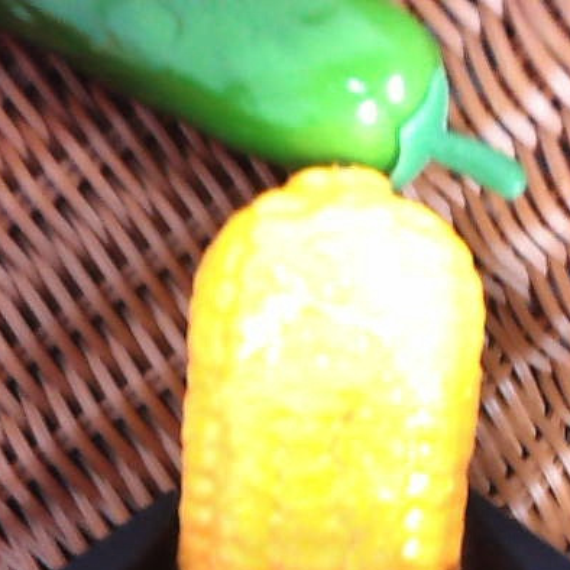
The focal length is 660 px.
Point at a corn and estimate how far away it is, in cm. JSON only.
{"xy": [330, 436], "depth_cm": 9.0}
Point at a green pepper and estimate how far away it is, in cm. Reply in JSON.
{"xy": [237, 65], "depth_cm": 10.9}
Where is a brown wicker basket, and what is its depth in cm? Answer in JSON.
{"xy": [20, 363], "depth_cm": 13.8}
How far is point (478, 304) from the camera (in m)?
0.097
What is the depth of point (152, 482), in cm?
14.0
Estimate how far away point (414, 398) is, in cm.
9.1
